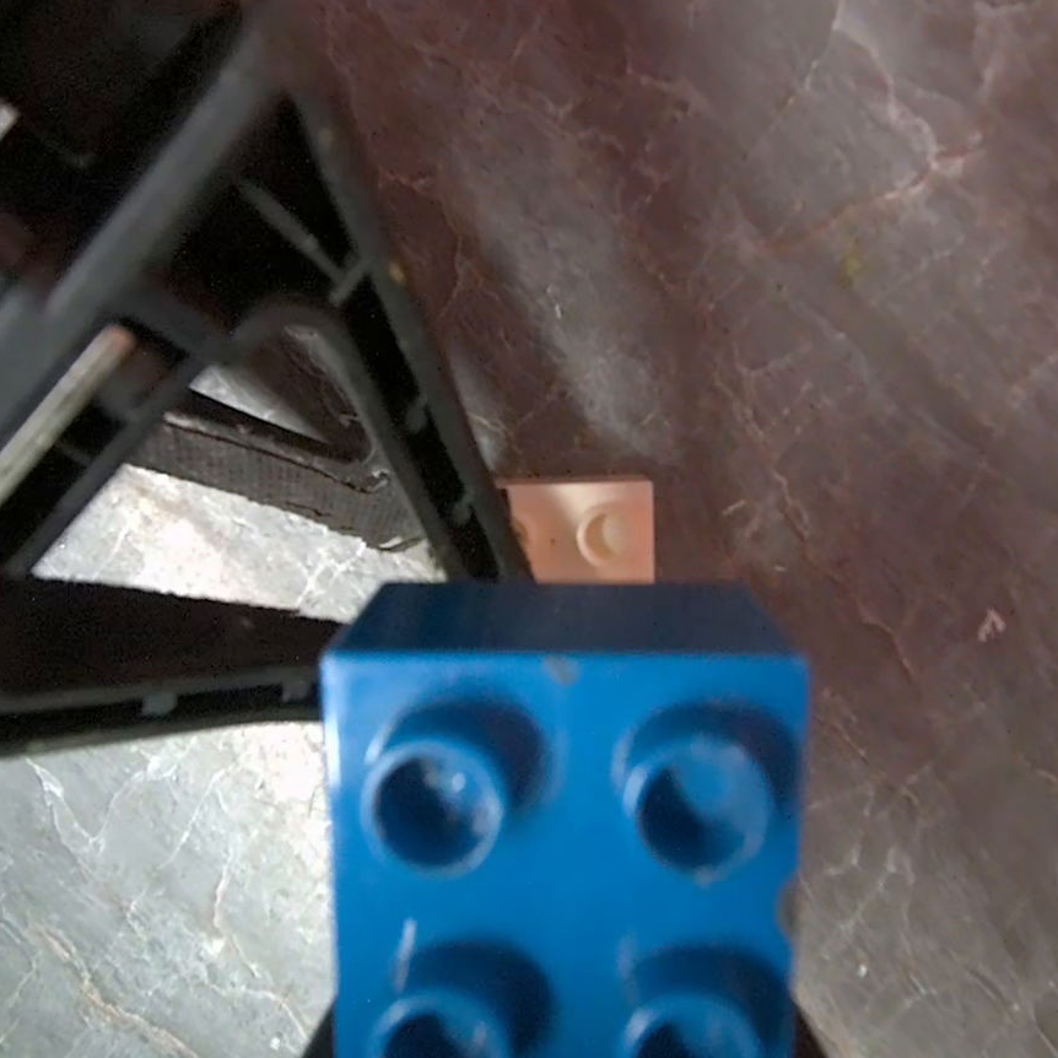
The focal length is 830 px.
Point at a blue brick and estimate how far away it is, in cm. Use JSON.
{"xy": [567, 735], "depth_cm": 5.6}
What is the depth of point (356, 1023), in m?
0.06
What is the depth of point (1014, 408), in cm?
14.9
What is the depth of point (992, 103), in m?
0.14
